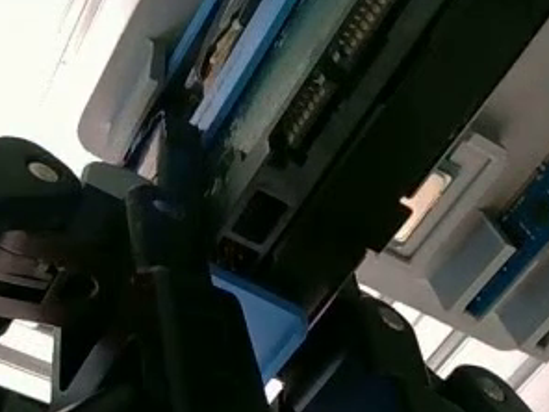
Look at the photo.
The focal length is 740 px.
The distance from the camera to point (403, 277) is two hundred ninety-seven millimetres.
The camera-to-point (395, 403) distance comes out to one hundred three millimetres.
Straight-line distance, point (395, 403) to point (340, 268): twenty-six millimetres.
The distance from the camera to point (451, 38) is one hundred seven millimetres.
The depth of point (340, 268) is one hundred twenty-two millimetres.
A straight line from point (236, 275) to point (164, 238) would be fifteen millimetres long.
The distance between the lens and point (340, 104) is one hundred fourteen millimetres.
